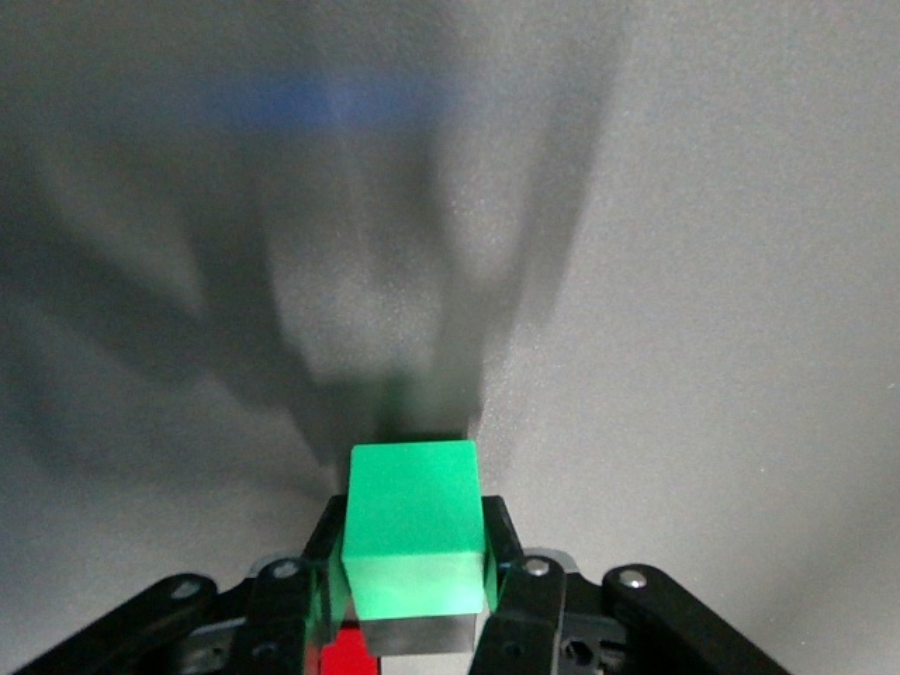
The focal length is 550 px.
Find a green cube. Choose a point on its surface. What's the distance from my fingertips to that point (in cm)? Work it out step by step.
Where the fingertips would meet: at (420, 549), depth ≈ 16.4 cm
Green cube: at (414, 535), depth ≈ 13.1 cm
Ahead = object depth - fingertip depth = 13.1 - 16.4 = -3.3 cm
Right of the fingertips ≈ 0.1 cm
Down from the fingertips ≈ -1.6 cm
Total distance = sqrt(ahead^2 + right^2 + down^2) = sqrt((-3.3)^2 + 0.1^2 + (-1.6)^2) = 3.7 cm
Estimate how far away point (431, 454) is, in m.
0.150
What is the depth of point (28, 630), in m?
0.207
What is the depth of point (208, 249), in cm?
12.1
